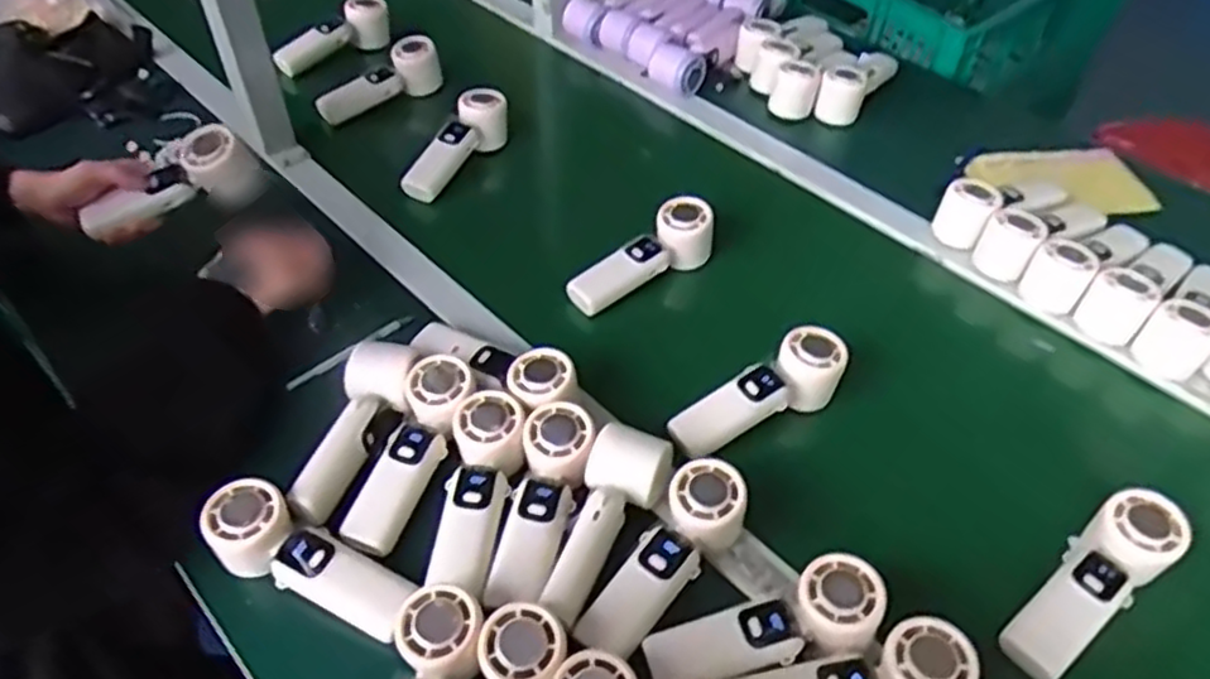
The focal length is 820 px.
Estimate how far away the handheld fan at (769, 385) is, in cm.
71.8
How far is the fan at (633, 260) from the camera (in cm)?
82.3
